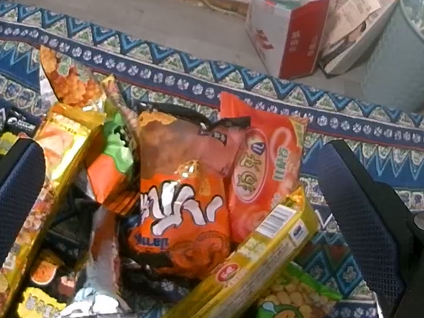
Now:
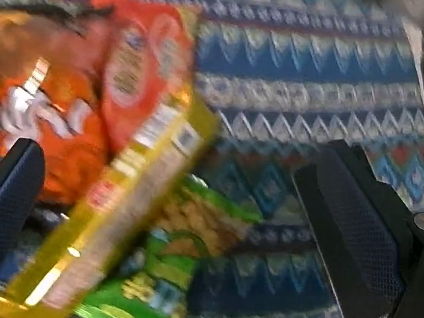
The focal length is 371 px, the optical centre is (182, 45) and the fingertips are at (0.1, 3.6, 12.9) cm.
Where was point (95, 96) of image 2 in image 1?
[225, 192]
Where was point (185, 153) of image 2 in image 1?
[295, 244]
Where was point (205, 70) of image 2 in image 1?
[306, 174]
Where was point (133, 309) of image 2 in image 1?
out of view
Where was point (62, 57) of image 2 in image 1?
[202, 158]
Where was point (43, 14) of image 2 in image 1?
[186, 117]
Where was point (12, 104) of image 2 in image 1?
[163, 196]
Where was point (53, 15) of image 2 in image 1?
[194, 120]
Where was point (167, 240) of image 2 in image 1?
[275, 311]
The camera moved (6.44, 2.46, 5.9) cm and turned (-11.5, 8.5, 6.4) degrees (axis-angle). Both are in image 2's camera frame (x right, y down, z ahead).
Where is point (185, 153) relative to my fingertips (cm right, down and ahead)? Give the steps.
Match in image 1: (295, 244)
Lens distortion: too large to triangulate
Depth by eye ≈ 24.5 cm
Right of the camera ≈ 0.2 cm
Down from the camera ≈ 7.4 cm
Offset = (right, down, depth) - fingertips = (0.2, 7.4, 24.5) - (0.1, 3.6, 12.9) = (0.1, 3.8, 11.6) cm
Between the fingers? no
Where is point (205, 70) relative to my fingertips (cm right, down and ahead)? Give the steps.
Match in image 1: (306, 174)
Lens distortion: too large to triangulate
Depth by eye ≈ 33.7 cm
Right of the camera = (x - centre x) × depth / focal length = (205 - 182) × 33.7 / 371 = 2.1 cm
Down from the camera = (y - centre y) × depth / focal length = (70 - 45) × 33.7 / 371 = 2.3 cm
Offset = (right, down, depth) - fingertips = (2.1, 2.3, 33.7) - (0.1, 3.6, 12.9) = (2.0, -1.3, 20.8) cm
Between the fingers? no
